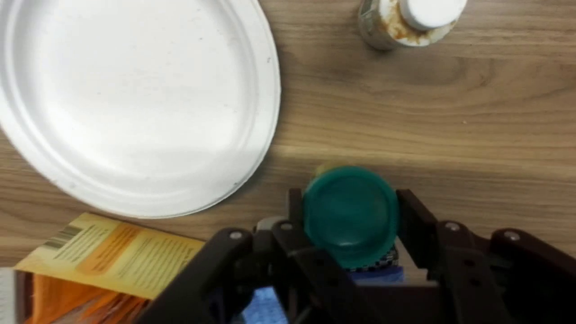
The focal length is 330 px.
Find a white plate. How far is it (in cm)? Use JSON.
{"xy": [141, 79], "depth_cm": 25.5}
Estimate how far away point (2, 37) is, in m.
0.24
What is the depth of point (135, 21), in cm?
24.2
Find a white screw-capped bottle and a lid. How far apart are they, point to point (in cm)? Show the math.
White screw-capped bottle: pixel (401, 23), depth ~ 16.6 cm
Lid: pixel (351, 203), depth ~ 17.0 cm
Gap in the image plane ~ 9.4 cm
Depth gap = 17.0 - 16.6 = 0.4 cm
Total distance = sqrt(gap in the image plane**2 + depth gap**2) = sqrt(9.4**2 + 0.4**2) = 9.4 cm
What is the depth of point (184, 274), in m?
0.10
